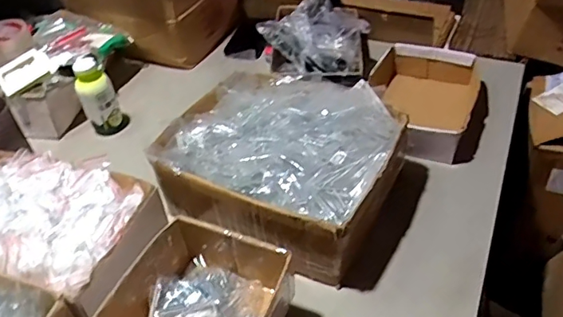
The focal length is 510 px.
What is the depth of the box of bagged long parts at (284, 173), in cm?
76.3
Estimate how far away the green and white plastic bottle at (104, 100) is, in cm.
93.1
